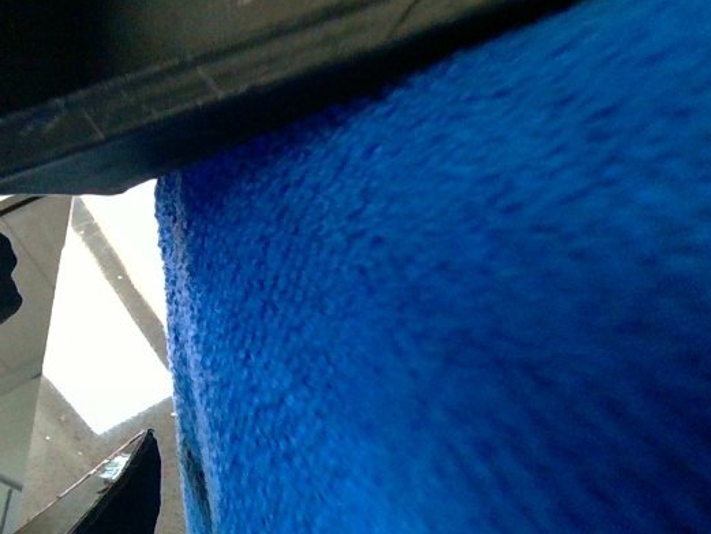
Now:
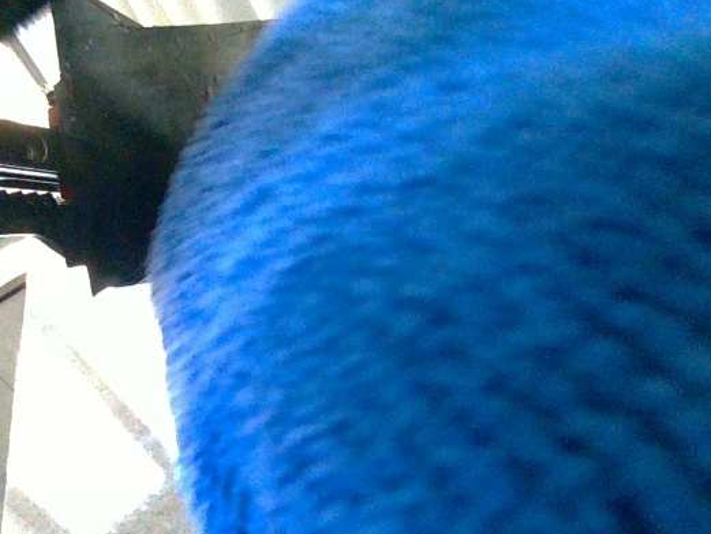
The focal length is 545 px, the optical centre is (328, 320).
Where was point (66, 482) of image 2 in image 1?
[99, 378]
